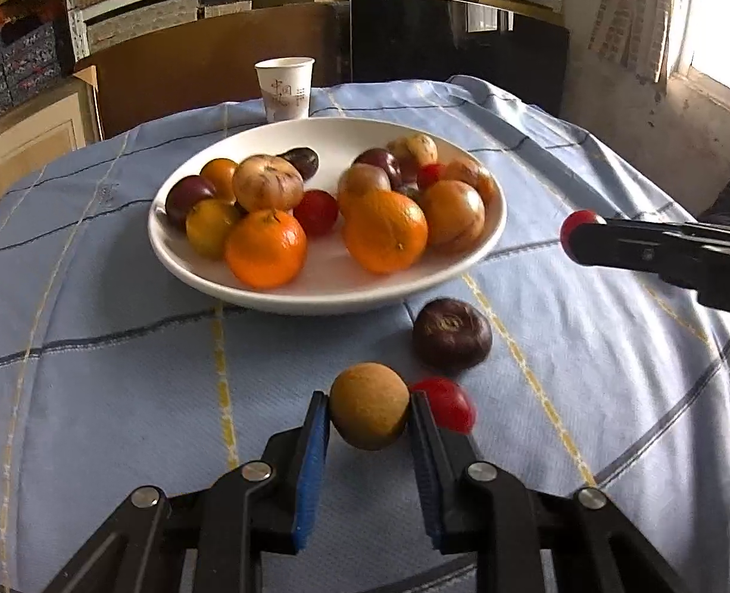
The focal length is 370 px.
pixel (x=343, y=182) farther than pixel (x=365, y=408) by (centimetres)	12.1
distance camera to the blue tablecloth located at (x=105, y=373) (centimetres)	17.1
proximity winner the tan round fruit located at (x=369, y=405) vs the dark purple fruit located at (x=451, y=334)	tan round fruit
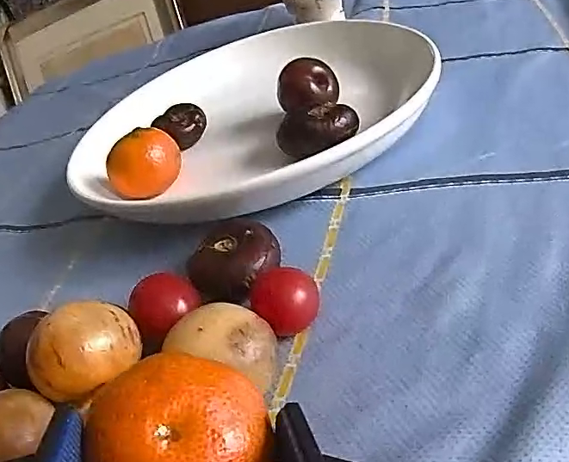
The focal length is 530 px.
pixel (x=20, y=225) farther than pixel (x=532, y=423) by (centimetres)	22.6
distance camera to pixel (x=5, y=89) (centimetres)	157.4
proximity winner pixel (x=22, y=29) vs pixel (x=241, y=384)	pixel (x=241, y=384)
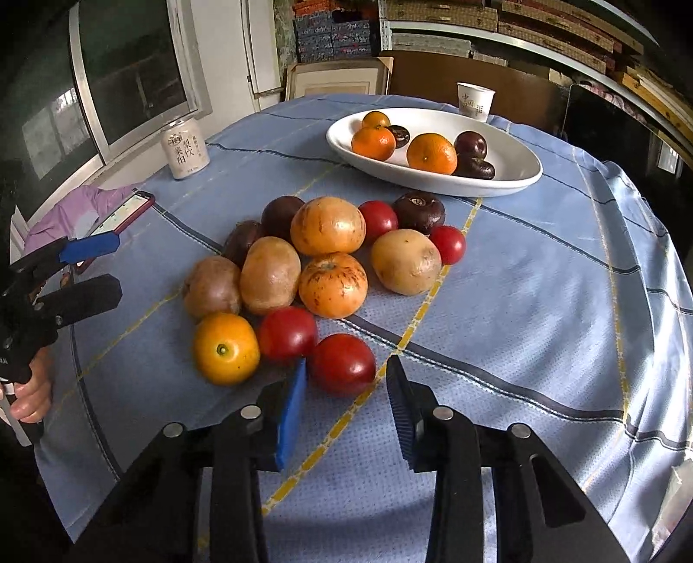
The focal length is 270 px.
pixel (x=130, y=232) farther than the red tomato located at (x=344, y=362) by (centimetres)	13.7
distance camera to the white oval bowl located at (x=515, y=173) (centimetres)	24.0
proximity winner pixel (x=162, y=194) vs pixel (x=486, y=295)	pixel (x=486, y=295)
